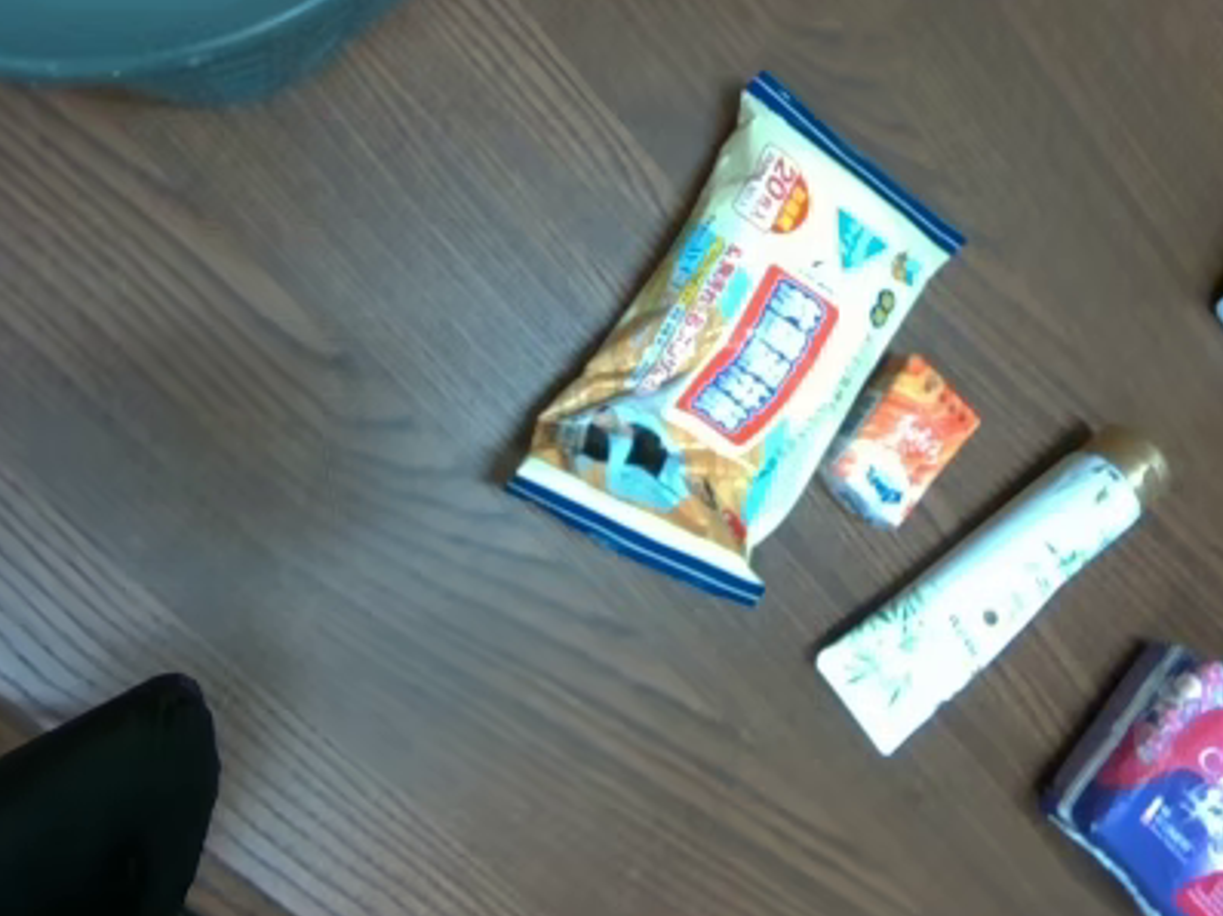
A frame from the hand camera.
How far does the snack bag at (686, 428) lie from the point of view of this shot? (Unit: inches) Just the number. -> 18.2
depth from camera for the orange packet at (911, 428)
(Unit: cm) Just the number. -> 49.7
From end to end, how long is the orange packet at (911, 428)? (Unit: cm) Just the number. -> 7.9
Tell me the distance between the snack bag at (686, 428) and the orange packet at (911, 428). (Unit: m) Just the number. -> 0.116
